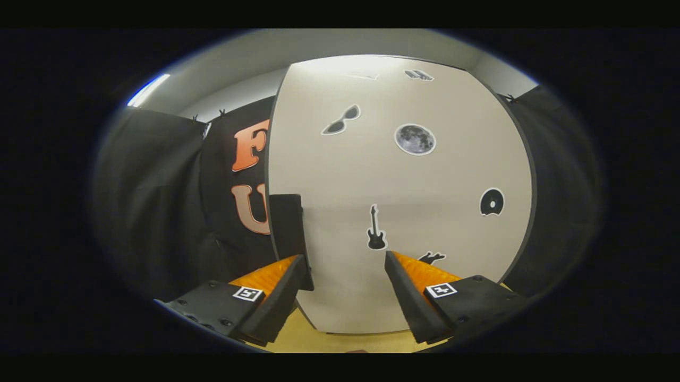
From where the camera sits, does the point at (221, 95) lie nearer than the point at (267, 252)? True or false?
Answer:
False
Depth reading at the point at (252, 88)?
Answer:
Roughly 109.7 cm
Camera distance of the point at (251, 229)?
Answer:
Roughly 80.1 cm
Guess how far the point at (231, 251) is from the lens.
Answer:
Roughly 82.0 cm
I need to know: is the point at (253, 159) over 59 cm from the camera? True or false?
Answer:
True
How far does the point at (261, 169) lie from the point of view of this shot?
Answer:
Roughly 77.3 cm
